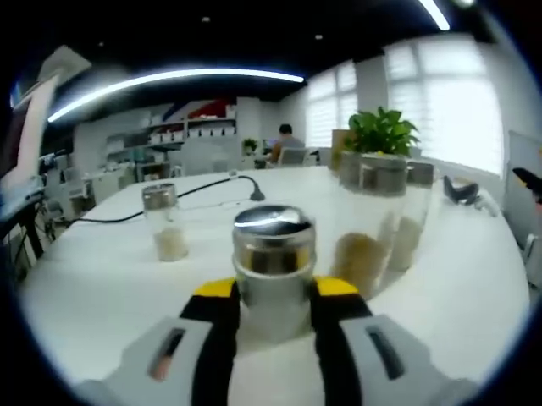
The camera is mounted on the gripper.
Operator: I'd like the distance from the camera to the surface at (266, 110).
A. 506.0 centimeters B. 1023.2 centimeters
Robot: A.
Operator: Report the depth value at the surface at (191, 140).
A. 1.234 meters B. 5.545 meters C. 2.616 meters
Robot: A.
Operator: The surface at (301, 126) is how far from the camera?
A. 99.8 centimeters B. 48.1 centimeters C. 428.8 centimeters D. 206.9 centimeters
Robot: C.
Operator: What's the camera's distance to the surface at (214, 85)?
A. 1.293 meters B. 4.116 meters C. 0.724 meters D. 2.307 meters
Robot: B.
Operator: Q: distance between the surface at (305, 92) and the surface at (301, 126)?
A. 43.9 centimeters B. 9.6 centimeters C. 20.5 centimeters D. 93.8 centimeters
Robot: D.
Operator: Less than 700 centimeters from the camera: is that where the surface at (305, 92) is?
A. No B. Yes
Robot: B.
